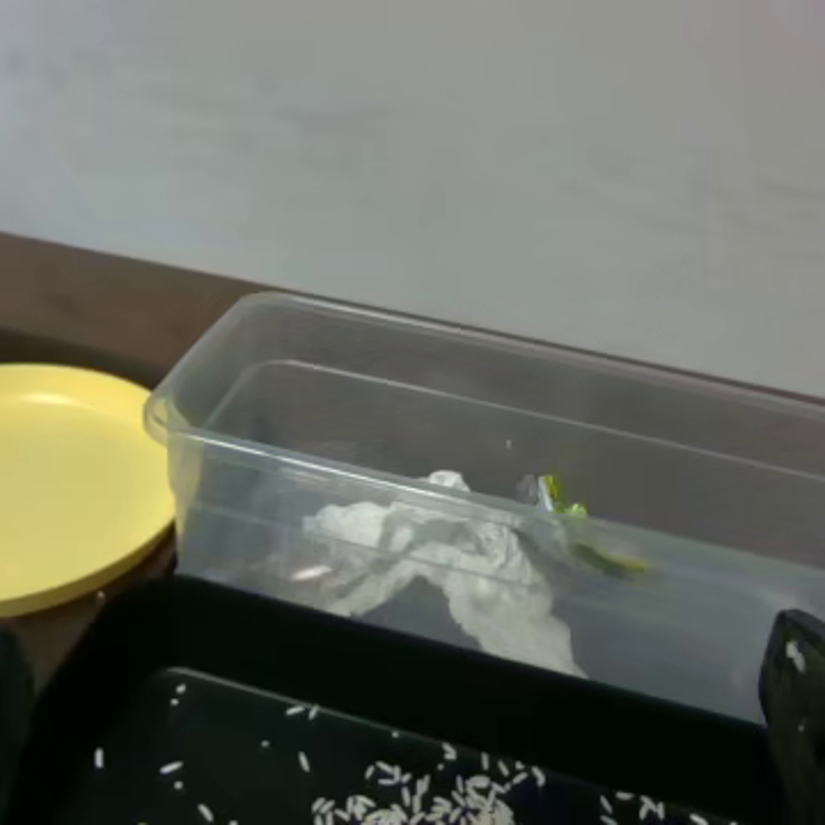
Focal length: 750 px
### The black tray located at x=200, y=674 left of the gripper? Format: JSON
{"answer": true}

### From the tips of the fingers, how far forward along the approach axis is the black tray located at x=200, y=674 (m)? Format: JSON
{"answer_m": 0.143}

